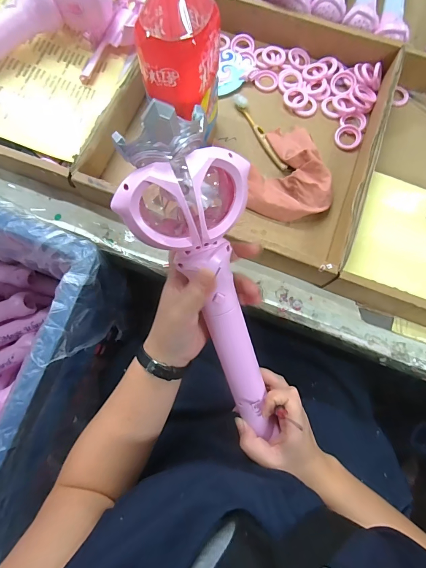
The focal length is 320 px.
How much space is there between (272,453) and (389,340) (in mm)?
208

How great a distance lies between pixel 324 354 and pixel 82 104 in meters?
0.517

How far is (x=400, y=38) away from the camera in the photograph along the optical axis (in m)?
0.478

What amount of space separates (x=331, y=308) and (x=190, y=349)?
0.684 ft

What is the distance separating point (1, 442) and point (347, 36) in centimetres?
70.1

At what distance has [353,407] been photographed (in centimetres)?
48.9

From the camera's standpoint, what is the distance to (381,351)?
41.0 cm

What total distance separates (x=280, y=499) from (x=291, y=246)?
0.288 metres

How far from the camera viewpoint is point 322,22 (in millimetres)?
480

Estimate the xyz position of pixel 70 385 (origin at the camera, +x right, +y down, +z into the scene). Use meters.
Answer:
(-0.214, 0.153, 0.486)

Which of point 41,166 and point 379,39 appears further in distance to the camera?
point 379,39

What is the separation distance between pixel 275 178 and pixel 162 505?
402 mm

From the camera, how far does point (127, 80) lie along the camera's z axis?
1.464 feet

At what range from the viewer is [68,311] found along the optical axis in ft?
1.282

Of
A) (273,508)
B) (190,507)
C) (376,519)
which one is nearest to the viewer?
(190,507)

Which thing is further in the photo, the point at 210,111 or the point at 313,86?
the point at 313,86

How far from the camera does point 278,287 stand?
425mm

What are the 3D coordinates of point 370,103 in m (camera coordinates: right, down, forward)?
(0.237, -0.272, 0.487)

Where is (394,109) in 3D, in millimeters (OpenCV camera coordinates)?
(281, -269, 498)

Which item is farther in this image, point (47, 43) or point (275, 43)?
point (275, 43)

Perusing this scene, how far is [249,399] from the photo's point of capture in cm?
34.2

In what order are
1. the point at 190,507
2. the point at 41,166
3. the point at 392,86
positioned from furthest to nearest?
the point at 392,86, the point at 41,166, the point at 190,507

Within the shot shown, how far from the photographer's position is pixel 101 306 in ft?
1.477
